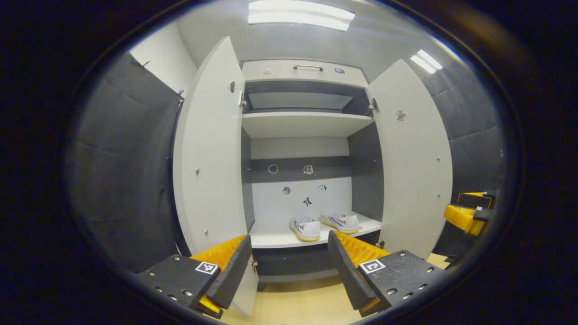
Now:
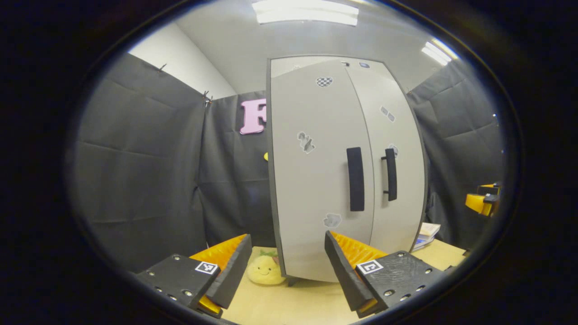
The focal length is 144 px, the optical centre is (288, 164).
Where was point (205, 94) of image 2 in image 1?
[180, 93]
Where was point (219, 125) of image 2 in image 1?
hidden
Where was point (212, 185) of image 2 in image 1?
hidden
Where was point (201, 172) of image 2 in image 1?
[169, 174]
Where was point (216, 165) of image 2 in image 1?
hidden
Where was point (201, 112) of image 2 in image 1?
[173, 111]
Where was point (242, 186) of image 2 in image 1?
hidden
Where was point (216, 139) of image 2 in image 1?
hidden
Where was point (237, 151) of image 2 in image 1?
hidden
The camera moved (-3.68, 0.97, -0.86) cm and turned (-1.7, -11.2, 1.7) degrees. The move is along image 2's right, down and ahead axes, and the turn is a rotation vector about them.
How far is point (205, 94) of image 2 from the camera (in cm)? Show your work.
Match in image 1: (180, 93)
Lens distortion: too large to triangulate
Estimated depth ≈ 103.8 cm
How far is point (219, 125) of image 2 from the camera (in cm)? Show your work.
Match in image 1: hidden, so can't triangulate
Estimated depth ≈ 101.0 cm
